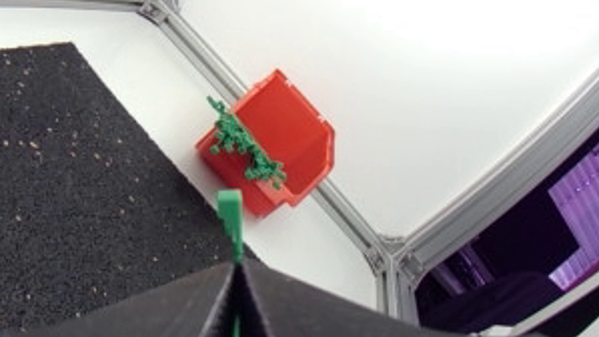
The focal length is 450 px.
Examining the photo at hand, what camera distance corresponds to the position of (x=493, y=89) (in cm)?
80.3

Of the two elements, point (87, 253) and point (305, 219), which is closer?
point (87, 253)

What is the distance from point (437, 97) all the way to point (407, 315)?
39.6 cm

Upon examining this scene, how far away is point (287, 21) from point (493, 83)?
409 millimetres

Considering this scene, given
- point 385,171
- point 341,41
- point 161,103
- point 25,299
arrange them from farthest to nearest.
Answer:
1. point 385,171
2. point 341,41
3. point 161,103
4. point 25,299

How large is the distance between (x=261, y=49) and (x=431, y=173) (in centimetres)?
40.4

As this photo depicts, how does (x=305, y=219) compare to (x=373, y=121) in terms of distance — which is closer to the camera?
(x=305, y=219)

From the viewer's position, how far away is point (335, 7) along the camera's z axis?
2.621 ft

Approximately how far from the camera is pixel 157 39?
76.2 cm

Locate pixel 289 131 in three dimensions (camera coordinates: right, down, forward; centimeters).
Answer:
(-1.6, -6.1, 74.5)

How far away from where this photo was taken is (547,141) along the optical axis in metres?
0.791

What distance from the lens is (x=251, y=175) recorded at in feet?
1.456

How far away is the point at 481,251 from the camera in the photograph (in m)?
2.045

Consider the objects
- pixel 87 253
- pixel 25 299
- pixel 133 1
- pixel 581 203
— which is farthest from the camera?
pixel 581 203

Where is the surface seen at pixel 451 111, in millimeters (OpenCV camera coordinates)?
(290, -104, 825)

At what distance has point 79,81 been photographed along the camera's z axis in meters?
0.443

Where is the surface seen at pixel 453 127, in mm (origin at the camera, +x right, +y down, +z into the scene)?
(296, -75, 832)

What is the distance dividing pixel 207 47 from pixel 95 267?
610mm

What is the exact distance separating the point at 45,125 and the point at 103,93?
0.409 ft

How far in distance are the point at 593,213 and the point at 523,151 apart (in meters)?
2.203

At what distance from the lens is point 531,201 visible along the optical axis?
1.963 metres

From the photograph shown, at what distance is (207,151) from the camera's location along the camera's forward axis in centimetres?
58.1

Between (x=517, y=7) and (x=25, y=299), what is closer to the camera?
(x=25, y=299)
